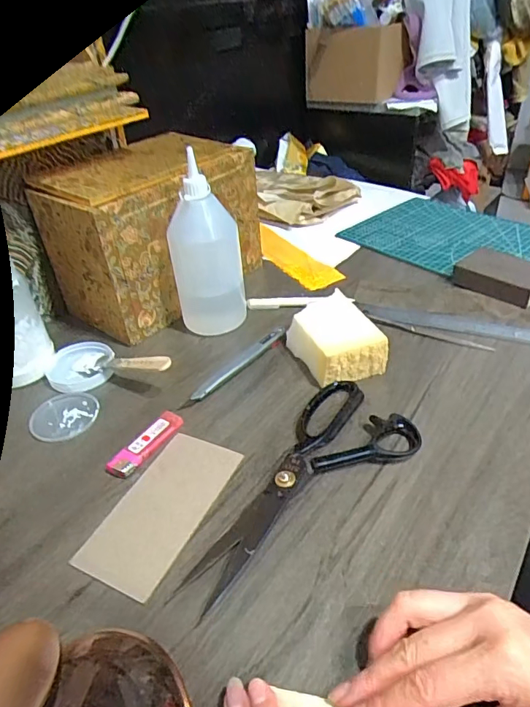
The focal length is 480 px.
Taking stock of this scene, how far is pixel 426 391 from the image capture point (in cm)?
47.7

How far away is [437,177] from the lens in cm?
135.5

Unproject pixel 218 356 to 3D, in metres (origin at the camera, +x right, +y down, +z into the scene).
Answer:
(-0.051, 0.004, 0.533)

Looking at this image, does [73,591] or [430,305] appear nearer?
[73,591]

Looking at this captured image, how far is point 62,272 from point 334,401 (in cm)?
35.4

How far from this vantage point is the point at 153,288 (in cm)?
55.2

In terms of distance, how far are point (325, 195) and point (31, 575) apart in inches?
26.90

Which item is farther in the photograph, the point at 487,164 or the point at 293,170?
the point at 487,164

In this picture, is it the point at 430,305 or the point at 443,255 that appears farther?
the point at 443,255

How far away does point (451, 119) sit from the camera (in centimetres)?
117.9

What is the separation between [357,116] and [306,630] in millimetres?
1146

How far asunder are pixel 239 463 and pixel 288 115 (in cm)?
103.6

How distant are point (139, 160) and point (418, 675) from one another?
54.4cm

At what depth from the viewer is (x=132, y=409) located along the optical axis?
0.479 meters

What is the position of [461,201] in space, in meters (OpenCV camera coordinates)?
(0.613, -0.476, 1.515)

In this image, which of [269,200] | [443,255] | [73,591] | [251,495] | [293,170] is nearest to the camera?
[73,591]

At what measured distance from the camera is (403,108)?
1.122m

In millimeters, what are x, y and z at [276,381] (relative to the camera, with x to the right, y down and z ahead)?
(12, 29, 498)

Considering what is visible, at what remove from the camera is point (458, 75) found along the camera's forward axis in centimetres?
116.4

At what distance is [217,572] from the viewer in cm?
33.7

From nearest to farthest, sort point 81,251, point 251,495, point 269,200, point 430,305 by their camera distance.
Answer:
point 251,495 → point 81,251 → point 430,305 → point 269,200

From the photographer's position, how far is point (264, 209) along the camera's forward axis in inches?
31.05

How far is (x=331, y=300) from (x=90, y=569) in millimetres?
350
